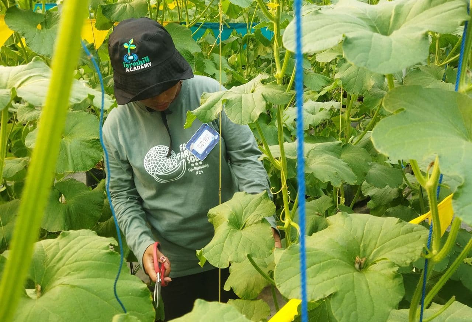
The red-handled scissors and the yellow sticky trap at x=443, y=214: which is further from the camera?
red-handled scissors
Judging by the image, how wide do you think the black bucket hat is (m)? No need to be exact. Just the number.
0.3
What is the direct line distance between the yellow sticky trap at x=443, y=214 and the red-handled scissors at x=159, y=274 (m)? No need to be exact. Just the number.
1.0
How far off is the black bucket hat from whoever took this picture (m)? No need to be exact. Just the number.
2.4
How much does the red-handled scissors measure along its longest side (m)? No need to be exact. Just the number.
0.2
